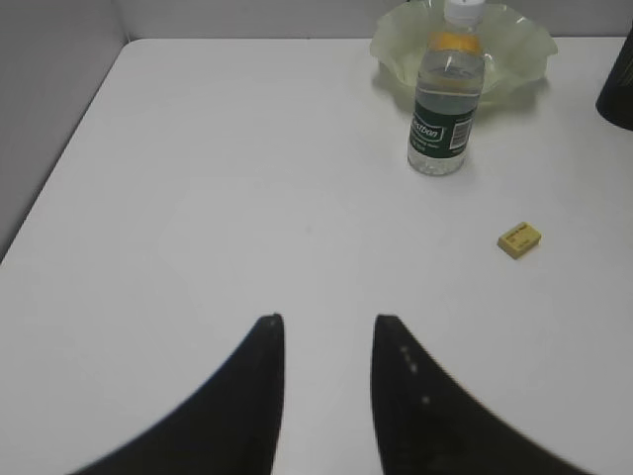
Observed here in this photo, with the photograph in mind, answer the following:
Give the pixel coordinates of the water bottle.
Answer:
[446,99]

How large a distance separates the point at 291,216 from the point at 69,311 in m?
0.20

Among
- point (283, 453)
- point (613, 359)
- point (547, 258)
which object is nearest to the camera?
point (283, 453)

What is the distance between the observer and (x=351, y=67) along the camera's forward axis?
2.097 ft

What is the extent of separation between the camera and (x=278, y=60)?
0.65 meters

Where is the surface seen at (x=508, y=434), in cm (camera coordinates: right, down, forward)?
(2.8, 3.1, 7.1)

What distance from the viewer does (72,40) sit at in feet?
1.81

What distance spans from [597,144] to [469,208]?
7.08 inches

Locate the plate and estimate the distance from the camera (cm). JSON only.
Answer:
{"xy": [519, 48], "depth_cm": 60.7}

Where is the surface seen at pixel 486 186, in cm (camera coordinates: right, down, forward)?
(17.0, -3.4, 48.8)

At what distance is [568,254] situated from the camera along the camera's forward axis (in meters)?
0.43

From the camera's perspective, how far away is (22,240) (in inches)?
17.74

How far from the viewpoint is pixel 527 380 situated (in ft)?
1.17

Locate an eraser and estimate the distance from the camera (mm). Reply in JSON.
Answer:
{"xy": [519, 240], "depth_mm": 429}

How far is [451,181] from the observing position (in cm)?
49.4

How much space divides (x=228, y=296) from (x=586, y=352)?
281 mm

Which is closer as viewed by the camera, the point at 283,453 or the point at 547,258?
the point at 283,453

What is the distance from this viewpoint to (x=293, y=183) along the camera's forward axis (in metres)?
0.50

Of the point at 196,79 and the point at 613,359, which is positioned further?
the point at 196,79

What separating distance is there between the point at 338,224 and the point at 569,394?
8.93 inches
